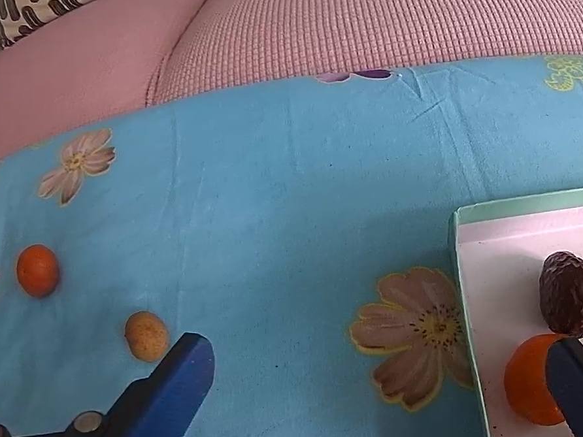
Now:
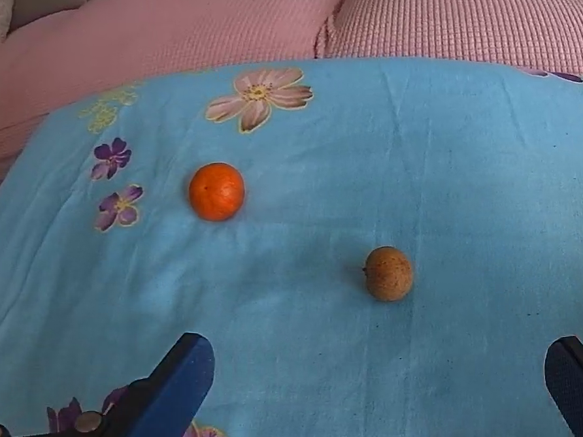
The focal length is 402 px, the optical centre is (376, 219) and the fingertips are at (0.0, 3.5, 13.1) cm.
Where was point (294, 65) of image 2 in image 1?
[110, 124]
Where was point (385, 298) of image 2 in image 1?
[145, 360]
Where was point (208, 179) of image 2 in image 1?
[25, 262]
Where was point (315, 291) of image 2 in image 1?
[102, 355]
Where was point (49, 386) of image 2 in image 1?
out of view
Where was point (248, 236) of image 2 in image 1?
[62, 308]
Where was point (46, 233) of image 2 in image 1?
out of view
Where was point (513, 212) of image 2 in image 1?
[273, 253]
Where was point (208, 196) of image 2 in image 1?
[27, 278]
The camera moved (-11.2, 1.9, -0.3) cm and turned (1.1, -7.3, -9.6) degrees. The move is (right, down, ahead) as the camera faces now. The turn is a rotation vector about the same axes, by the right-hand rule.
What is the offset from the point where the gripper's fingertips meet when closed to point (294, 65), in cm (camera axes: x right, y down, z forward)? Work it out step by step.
Same point in image 1: (110, 124)
Lens distortion: too large to triangulate
Depth ~ 32.1 cm
Right of the camera ~ -7.0 cm
Down from the camera ~ -13.2 cm
From the fingertips = (right, down, depth) - fingertips = (-7.0, -13.2, 32.1) - (0.0, 3.5, 13.1) = (-7.0, -16.7, 19.0) cm
If I closed now, would that point be between the fingertips? no
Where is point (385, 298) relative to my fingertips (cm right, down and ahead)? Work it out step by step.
Same point in image 1: (145, 360)
Lens distortion: too large to triangulate
Depth ~ 18.9 cm
Right of the camera = (x - centre x) * depth / focal length = (385 - 376) * 18.9 / 402 = 0.4 cm
Down from the camera = (y - centre y) * depth / focal length = (298 - 219) * 18.9 / 402 = 3.7 cm
From the fingertips = (right, down, depth) - fingertips = (0.4, 3.7, 18.9) - (0.0, 3.5, 13.1) = (0.4, 0.2, 5.8) cm
If I closed now, would that point be between the fingertips? no
